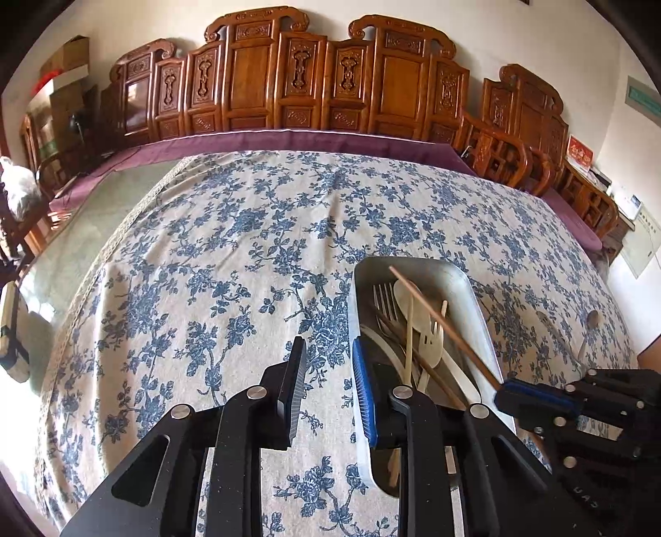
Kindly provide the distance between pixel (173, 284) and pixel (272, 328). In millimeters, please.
Just about 142mm.

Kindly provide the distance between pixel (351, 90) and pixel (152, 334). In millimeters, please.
Just about 1185mm.

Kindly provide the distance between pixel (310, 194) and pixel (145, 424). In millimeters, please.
Just about 397mm.

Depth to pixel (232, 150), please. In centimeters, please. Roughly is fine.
Close to 80cm.

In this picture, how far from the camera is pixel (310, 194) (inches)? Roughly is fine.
The camera is 16in from pixel (310, 194).

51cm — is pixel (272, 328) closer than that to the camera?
yep

